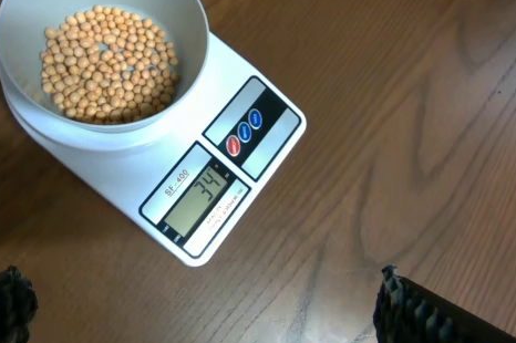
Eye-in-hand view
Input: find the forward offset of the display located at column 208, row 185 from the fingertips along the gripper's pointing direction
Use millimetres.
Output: 162 millimetres
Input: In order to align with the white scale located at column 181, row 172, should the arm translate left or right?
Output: left
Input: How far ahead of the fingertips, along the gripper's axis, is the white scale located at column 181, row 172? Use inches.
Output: 6.4 inches
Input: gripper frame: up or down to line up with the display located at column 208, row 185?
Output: down
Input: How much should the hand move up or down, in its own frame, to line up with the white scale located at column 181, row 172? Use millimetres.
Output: 45 millimetres down
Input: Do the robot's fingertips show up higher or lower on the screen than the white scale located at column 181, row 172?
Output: lower
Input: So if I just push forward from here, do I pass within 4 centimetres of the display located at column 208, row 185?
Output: no
